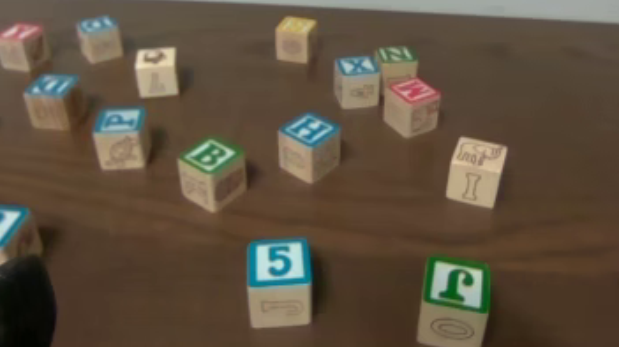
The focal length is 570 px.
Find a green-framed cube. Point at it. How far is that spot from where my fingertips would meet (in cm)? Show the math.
Where the fingertips would meet: pixel (328, 302), depth ≈ 9.5 cm
Green-framed cube: pixel (452, 303), depth ≈ 25.7 cm
Forward = object depth − fingertip depth = 25.7 − 9.5 = 16.2 cm
Right of the fingertips ≈ 5.6 cm
Down from the fingertips ≈ 6.0 cm
Straight-line distance = √(forward² + right² + down²) = √(16.2² + 5.6² + 6.0²) = 18.2 cm
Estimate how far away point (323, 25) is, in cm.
58.2
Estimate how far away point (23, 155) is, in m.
0.393
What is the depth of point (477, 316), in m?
0.255
